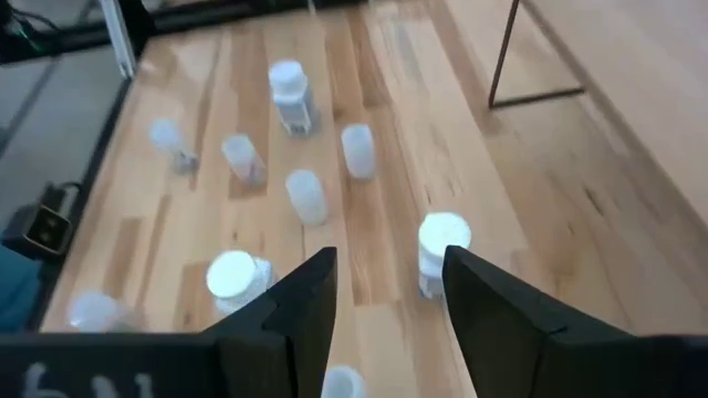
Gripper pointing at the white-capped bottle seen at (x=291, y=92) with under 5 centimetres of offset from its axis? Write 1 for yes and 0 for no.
0
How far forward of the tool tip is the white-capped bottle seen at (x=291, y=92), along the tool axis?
Looks like 33.7 centimetres.
